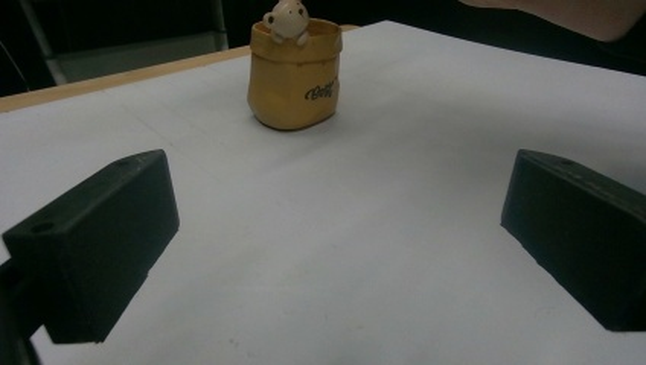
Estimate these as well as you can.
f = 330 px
Q: What's the range from the camera to point (92, 196)? Use millimeters. Just the number.
A: 64
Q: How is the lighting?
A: Somewhat dim
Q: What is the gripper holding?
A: Nothing
Q: Report the depth value at the small yellow-brown ceramic pot near (294, 73). Use millimeters. Just the number.
A: 262
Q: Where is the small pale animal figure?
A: It is at the rim of the yellow-brown pot.
